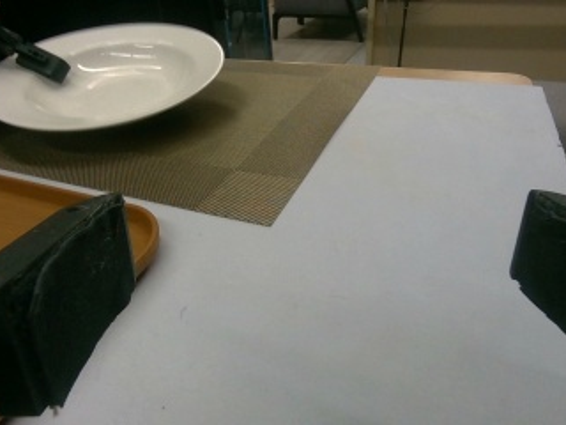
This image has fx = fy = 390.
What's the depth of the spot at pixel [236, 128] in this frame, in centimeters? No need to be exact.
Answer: 33 cm
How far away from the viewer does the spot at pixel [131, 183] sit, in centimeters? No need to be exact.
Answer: 27 cm
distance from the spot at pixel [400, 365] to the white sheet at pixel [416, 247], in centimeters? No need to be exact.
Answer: 7 cm
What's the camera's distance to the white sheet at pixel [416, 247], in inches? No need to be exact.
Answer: 8 in
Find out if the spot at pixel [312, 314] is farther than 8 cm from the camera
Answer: Yes
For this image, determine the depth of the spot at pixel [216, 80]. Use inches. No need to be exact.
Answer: 17 in
